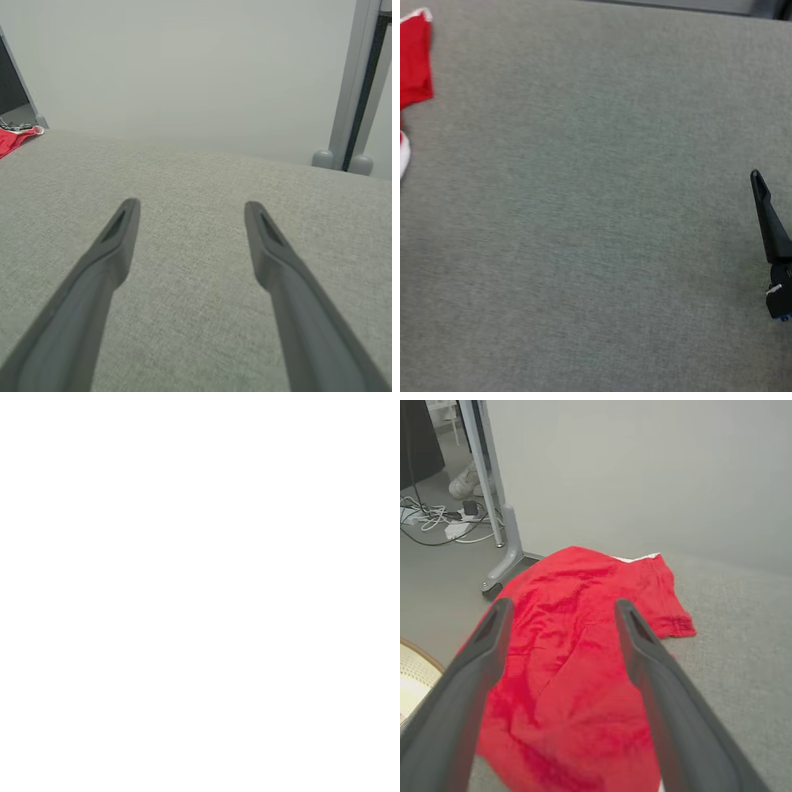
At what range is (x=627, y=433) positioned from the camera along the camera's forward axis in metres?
0.55

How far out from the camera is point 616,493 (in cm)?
63.7

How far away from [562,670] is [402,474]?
1902 millimetres

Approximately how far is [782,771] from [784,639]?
12.4 cm

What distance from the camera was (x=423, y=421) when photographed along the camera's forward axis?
5.057 feet

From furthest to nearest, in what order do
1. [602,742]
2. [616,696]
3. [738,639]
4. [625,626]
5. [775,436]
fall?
[775,436]
[738,639]
[616,696]
[602,742]
[625,626]

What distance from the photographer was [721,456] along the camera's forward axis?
51.3 centimetres

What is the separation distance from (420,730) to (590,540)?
0.73 metres

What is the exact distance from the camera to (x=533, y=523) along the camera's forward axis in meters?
0.80

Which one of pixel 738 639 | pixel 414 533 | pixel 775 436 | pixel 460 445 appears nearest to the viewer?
pixel 738 639

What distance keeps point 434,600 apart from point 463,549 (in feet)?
0.98

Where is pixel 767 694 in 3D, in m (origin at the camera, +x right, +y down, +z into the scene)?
(0.136, 0.079, 0.223)

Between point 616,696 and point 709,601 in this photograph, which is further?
point 709,601

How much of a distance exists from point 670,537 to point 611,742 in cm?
57.2

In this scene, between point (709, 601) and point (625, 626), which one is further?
point (709, 601)

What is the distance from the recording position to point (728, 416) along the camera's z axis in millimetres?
469

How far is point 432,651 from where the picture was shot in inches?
28.57

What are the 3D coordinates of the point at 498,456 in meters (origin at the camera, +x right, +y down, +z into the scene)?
(-0.264, -0.383, 0.690)

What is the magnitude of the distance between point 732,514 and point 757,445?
0.13m

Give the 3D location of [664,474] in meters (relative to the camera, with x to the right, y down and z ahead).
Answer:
(0.146, -0.260, 0.571)

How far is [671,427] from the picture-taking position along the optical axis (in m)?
0.51

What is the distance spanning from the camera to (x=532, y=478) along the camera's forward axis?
69.8 centimetres

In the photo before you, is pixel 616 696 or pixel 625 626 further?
pixel 616 696
